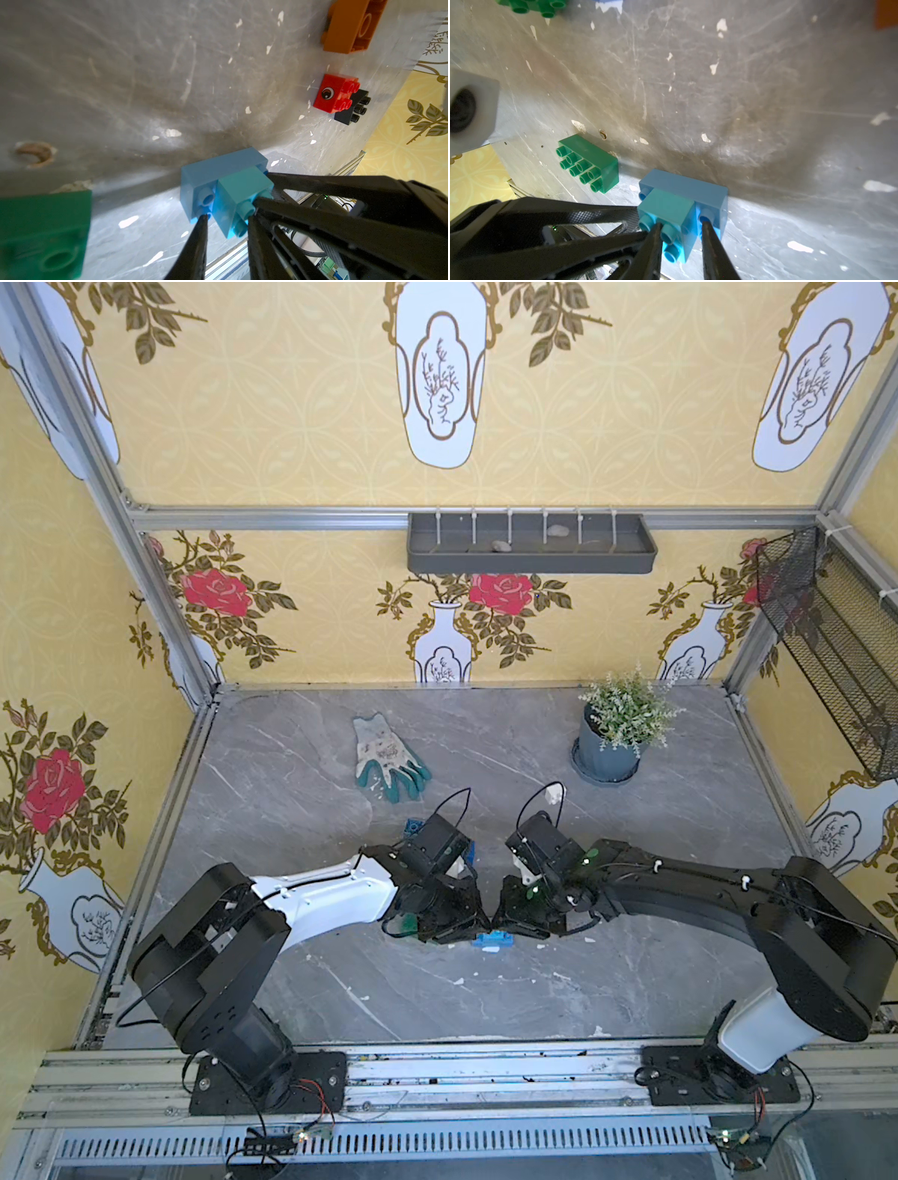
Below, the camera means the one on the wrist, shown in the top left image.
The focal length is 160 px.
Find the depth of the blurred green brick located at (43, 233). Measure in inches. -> 2.2 in
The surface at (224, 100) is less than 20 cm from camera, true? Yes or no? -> Yes
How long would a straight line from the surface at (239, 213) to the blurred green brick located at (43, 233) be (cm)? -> 8.4 cm
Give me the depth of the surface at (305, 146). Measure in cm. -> 20.5 cm
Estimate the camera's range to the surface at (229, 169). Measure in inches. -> 4.2 in
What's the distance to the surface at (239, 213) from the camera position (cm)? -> 9.4 cm
